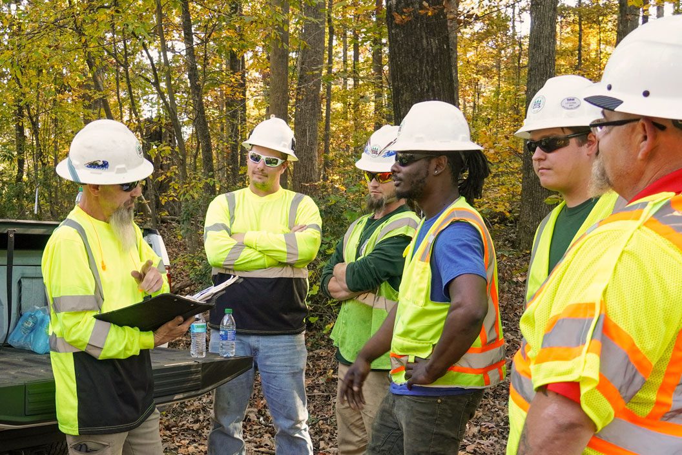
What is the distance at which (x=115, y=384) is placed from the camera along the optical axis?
3361 millimetres

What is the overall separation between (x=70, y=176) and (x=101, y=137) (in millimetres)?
287

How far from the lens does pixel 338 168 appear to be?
1548 cm

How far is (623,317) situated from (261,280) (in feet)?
12.5

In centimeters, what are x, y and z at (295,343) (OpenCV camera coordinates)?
(-35, 90, 505)

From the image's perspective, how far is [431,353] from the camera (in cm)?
298

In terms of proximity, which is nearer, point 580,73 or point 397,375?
point 397,375

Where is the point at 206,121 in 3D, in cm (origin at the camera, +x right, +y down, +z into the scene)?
(-243, -192, 1173)

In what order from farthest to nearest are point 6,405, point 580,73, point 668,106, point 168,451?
1. point 580,73
2. point 168,451
3. point 6,405
4. point 668,106

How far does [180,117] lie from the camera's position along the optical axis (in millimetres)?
13547

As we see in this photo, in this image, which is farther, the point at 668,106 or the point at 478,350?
the point at 478,350

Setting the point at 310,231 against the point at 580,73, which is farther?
the point at 580,73

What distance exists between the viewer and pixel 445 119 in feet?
11.4

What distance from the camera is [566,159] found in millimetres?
3285

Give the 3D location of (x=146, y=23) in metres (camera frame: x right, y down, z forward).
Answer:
(-2.90, -3.03, 9.68)

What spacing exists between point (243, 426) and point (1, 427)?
319 centimetres

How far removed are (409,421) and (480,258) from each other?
2.71 ft

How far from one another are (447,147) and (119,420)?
2.21m

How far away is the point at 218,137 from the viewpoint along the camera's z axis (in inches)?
642

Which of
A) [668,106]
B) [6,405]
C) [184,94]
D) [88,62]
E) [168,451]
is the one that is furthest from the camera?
[184,94]

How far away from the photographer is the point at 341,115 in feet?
70.8

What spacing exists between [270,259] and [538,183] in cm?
755

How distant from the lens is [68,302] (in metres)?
3.23
